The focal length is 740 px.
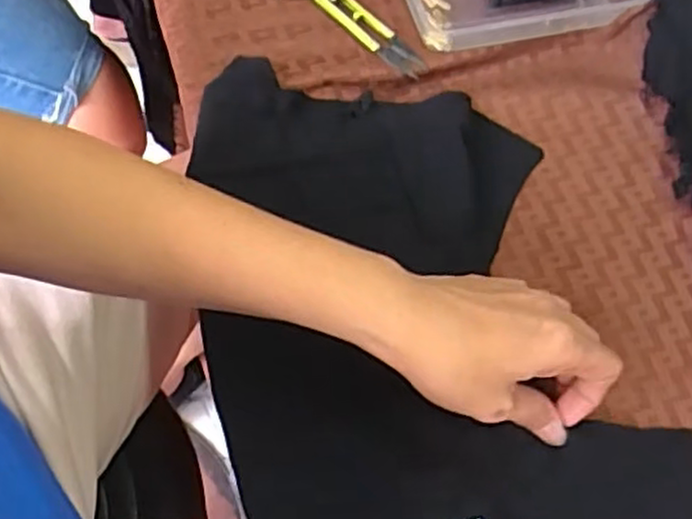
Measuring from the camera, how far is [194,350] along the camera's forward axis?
2.893 ft

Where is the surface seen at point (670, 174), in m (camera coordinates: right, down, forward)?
(0.222, -0.060, 0.521)

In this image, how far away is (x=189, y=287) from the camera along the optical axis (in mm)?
345

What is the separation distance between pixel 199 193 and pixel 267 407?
14.4 centimetres

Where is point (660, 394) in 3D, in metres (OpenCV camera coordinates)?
(0.190, 0.080, 0.473)

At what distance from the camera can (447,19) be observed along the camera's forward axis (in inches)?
21.10

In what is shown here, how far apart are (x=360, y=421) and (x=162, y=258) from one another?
160mm

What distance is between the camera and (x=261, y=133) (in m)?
0.458

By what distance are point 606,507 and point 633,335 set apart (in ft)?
0.368

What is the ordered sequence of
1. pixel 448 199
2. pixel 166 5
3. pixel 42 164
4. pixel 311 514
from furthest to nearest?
pixel 166 5, pixel 448 199, pixel 311 514, pixel 42 164

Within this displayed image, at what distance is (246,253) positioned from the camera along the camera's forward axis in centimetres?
34.3

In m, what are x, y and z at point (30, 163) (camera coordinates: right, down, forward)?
(-0.142, -0.043, 0.319)

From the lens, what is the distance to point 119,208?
0.328 meters

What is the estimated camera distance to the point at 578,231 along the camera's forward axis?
50.4 centimetres

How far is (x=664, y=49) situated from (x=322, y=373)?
1.125 ft

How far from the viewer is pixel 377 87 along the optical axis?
50.7 centimetres

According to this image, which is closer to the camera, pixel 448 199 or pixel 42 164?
pixel 42 164

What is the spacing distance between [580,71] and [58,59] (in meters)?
0.467

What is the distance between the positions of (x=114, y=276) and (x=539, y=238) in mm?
283

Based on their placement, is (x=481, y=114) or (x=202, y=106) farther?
(x=481, y=114)

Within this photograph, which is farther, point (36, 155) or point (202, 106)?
point (202, 106)

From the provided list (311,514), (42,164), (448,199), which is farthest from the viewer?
(448,199)

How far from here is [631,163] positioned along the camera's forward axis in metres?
0.521
